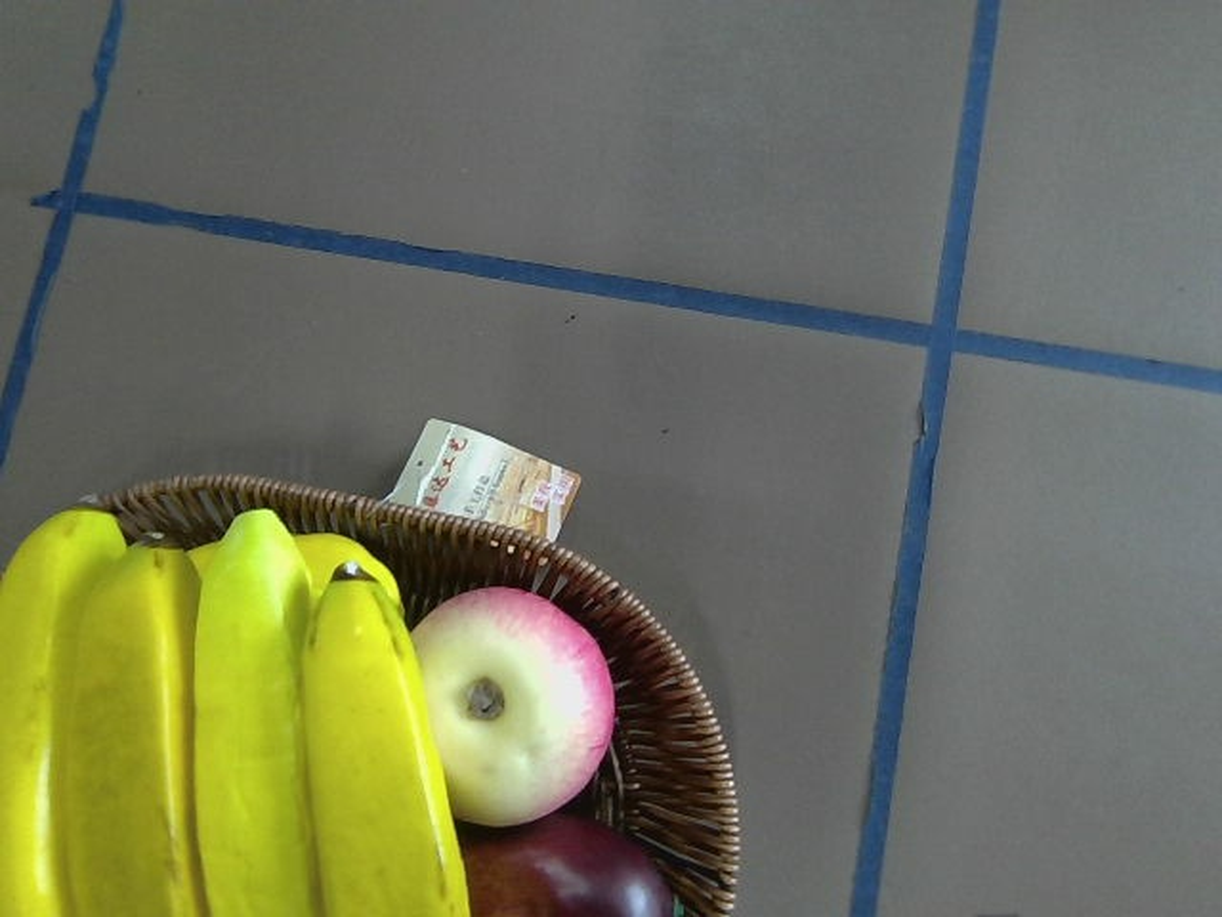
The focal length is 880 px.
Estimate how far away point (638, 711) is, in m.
0.344
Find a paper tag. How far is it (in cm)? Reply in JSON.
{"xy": [482, 480], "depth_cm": 37.2}
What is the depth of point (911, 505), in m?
0.371
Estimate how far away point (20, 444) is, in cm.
39.5
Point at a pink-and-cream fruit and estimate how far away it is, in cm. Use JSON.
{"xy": [514, 705], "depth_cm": 28.9}
